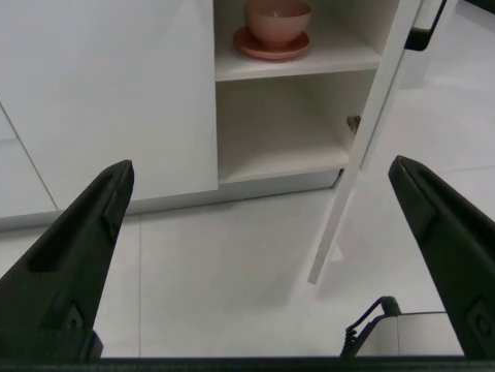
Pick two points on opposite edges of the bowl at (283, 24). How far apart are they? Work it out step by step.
Real span ~ 12.8 cm
Opposite edges: (246, 24), (307, 24)
Apparent span = 307 - 246 = 61 px
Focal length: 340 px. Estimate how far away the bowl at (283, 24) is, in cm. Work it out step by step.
Distance = focal length * real span / apparent span = 340 * 12.8 / 61 = 71.3 cm
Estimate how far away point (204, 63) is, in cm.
62.5
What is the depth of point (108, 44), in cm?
56.1
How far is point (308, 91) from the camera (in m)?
1.11
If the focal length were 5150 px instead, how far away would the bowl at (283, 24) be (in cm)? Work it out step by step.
Distance = focal length * real span / apparent span = 5150 * 12.8 / 61 = 1080.7 cm
